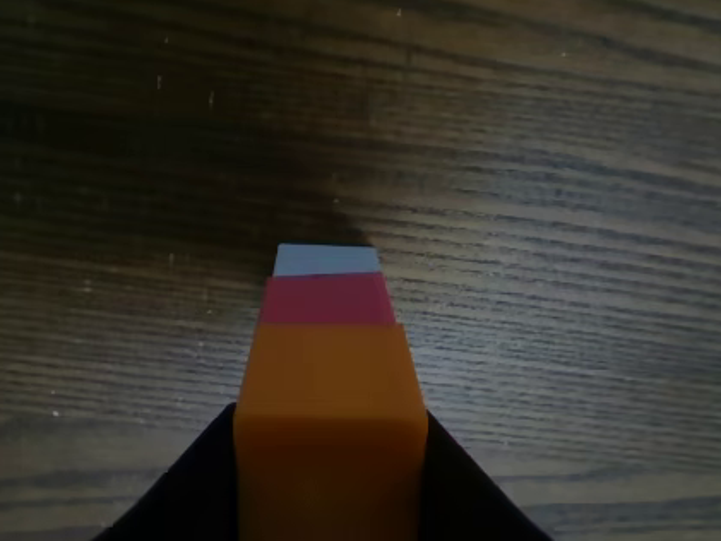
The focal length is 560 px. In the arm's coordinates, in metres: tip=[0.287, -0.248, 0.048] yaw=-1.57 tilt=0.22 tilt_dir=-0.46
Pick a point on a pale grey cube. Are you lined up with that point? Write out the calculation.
Pale grey cube: pixel (329, 261)
Spot straight below the gripper: (321, 439)
Offset right in the image: about 0.004 m
Offset up in the image: about 0.018 m
Image right, in the arm's axes = (cos(yaw), sin(yaw)) = (cos(-1.57), sin(-1.57)) = (0.001, -1.000)
Image up, in the arm's axes = (-sin(yaw), cos(yaw)) = (1.000, 0.001)
Move = offset right * image right + offset up * image up = 0.004 * (0.001, -1.000) + 0.018 * (1.000, 0.001) = (0.018, -0.004) m
Goal = tip + move = (0.287, -0.248) + (0.018, -0.004) = (0.305, -0.252) m
Length of the move = sqrt(0.018^2 + (-0.004)^2) = 0.018 m
Lined up (within 0.02 m)? 0.018 < 0.02, so yes
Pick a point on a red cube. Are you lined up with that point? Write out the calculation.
Red cube: pixel (327, 298)
Spot straight below the gripper: (321, 439)
Offset right in the image: about 0.002 m
Offset up in the image: about 0.017 m
Image right, in the arm's axes = (cos(yaw), sin(yaw)) = (cos(-1.57), sin(-1.57)) = (0.001, -1.000)
Image up, in the arm's axes = (-sin(yaw), cos(yaw)) = (1.000, 0.001)
Move = offset right * image right + offset up * image up = 0.002 * (0.001, -1.000) + 0.017 * (1.000, 0.001) = (0.017, -0.002) m
Goal = tip + move = (0.287, -0.248) + (0.017, -0.002) = (0.304, -0.250) m
Length of the move = sqrt(0.017^2 + (-0.002)^2) = 0.017 m
Lined up (within 0.02 m)? 0.017 < 0.02, so yes
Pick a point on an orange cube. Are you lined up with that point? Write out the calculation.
Orange cube: pixel (329, 386)
Spot straight below the gripper: (321, 439)
Offset right in the image: about 0.001 m
Offset up in the image: about 0.016 m
Image right, in the arm's axes = (cos(yaw), sin(yaw)) = (cos(-1.57), sin(-1.57)) = (0.001, -1.000)
Image up, in the arm's axes = (-sin(yaw), cos(yaw)) = (1.000, 0.001)
Move = offset right * image right + offset up * image up = 0.001 * (0.001, -1.000) + 0.016 * (1.000, 0.001) = (0.016, -0.001) m
Goal = tip + move = (0.287, -0.248) + (0.016, -0.001) = (0.303, -0.249) m
Length of the move = sqrt(0.016^2 + (-0.001)^2) = 0.016 m
Lined up (within 0.02 m)? 0.016 < 0.02, so yes
